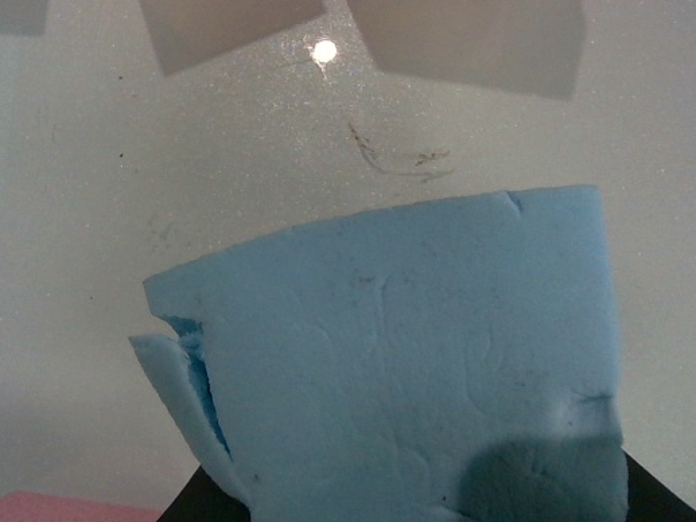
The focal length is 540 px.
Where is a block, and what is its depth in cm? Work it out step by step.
Pixel: (392, 378)
Opposite edges: (170, 410), (618, 374)
Size in the image = √((618 - 170)² + (410 - 374)²) = 449 px
Real size ≈ 5.5 cm
Distance = focal length × real size / size in the image = 540 × 5.5 / 449 = 6.6 cm
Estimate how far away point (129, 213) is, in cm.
18.6
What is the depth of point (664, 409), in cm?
15.4
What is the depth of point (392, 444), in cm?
6.4
